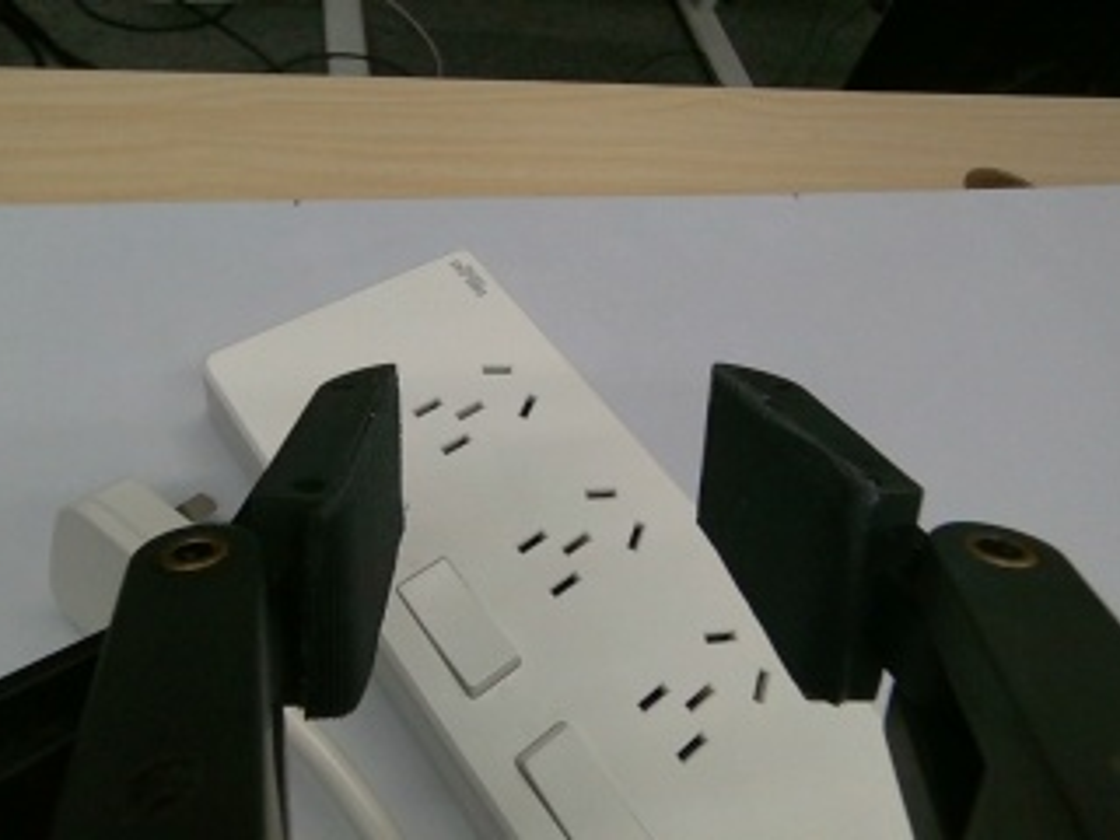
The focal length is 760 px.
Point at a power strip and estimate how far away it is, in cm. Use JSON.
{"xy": [582, 677], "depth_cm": 16.7}
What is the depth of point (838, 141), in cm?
37.4
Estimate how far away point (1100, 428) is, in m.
0.271
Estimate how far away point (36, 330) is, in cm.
21.5
